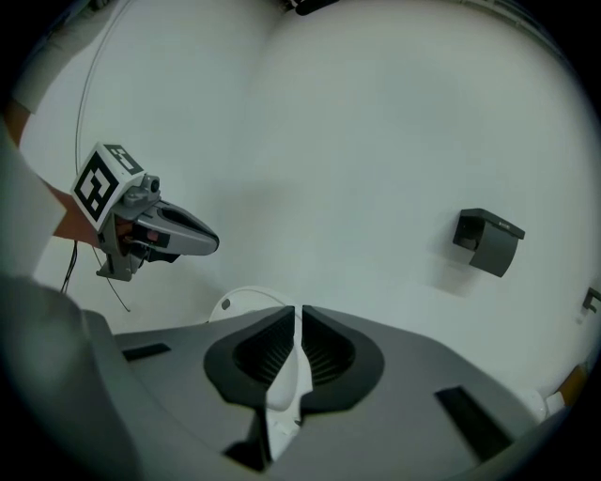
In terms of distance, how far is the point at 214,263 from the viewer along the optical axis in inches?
32.98

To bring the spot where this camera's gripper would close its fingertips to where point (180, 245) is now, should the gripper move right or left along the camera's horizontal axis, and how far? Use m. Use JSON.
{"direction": "left", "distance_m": 0.123}

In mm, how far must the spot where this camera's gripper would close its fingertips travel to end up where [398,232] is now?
397

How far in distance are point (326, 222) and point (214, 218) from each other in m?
0.654

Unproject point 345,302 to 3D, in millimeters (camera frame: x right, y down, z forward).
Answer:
(164, 234, 472)

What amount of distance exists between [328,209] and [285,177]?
221 mm

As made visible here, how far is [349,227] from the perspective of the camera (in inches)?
17.22

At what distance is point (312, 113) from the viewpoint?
1.442 ft

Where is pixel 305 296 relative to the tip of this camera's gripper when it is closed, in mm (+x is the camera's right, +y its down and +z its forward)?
(32, 186, 449)

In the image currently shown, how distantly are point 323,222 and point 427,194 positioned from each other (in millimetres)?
332

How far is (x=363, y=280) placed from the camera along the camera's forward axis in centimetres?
43.2

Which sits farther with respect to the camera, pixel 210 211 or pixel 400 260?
pixel 210 211

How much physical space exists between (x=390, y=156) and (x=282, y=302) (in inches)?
18.87

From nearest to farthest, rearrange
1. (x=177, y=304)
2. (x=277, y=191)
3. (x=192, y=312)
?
(x=277, y=191), (x=177, y=304), (x=192, y=312)

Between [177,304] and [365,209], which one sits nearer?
[365,209]

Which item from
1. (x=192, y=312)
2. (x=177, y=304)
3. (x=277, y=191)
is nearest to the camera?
(x=277, y=191)

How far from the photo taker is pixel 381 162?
14.13 inches

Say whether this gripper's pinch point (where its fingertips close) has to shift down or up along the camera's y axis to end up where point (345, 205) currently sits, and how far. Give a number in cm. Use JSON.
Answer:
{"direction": "up", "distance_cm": 15.8}

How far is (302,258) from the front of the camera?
54.2 centimetres

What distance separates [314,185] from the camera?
48.1 cm

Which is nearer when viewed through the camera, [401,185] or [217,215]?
[401,185]

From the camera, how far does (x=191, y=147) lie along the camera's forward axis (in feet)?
1.666

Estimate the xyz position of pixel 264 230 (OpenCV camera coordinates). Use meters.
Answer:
(-0.159, -0.034, 0.629)

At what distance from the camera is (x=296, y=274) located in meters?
0.567

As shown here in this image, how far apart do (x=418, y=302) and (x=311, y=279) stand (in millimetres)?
379

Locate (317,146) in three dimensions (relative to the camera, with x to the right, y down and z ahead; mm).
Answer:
(65, -328, 451)

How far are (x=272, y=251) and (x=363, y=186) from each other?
0.440 metres
